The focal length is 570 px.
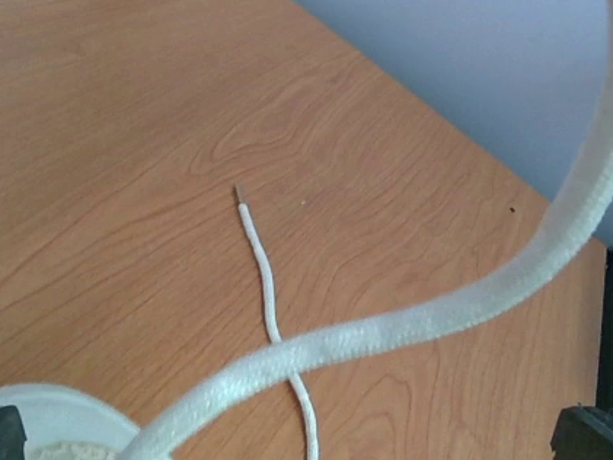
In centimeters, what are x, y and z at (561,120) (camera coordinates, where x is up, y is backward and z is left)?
(11.8, -62.2, -27.4)

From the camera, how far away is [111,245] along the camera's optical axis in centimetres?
29.6

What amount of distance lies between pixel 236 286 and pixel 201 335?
1.66 inches

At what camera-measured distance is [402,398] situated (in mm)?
326

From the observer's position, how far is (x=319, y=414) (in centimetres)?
29.1

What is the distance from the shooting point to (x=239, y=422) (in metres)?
0.266

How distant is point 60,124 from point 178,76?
0.116 m

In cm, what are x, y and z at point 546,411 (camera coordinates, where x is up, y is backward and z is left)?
(-12.0, -38.0, -15.9)

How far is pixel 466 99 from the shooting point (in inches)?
25.84

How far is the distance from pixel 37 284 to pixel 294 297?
14.2 cm

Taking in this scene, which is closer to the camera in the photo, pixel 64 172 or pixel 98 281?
pixel 98 281

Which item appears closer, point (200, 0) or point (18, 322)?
point (18, 322)

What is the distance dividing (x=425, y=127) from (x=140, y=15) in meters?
0.289

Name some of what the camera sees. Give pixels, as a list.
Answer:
- raised lace (479, 303)

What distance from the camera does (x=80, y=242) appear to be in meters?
0.287

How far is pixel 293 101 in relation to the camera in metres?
0.483

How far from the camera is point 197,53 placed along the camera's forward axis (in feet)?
1.506
